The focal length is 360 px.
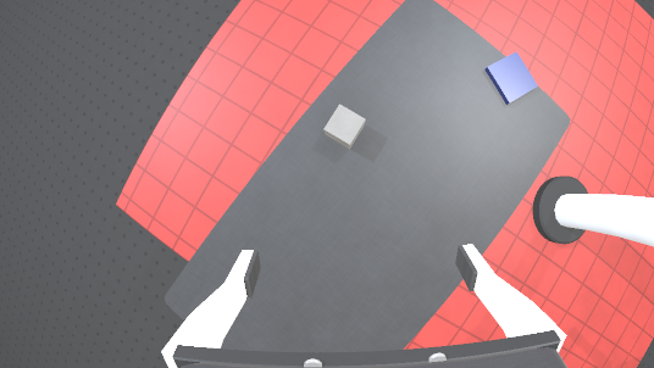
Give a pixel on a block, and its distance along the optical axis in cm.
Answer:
(344, 126), 39.5 cm

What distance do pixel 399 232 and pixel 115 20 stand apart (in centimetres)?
144.4

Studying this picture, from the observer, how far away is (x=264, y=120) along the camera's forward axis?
0.436 meters

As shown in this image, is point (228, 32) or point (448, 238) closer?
point (448, 238)

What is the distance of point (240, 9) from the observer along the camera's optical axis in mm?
445

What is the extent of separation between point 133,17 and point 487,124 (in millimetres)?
1386

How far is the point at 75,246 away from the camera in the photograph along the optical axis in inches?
45.71

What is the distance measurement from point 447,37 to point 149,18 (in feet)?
4.038

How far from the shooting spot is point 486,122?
420 mm

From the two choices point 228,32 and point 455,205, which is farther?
point 228,32

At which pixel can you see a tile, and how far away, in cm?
(511, 77), 41.0 cm

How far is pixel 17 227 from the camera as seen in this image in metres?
1.186

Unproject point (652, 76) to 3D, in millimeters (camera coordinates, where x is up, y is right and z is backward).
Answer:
(190, 546, -405)

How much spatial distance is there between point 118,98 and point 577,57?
1394 millimetres

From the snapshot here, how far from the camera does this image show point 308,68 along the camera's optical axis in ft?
1.429

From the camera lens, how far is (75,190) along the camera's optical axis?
1171 mm

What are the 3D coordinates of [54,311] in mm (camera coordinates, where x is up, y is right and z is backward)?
(-535, -1184, -1158)

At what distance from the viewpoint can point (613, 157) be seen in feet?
1.332
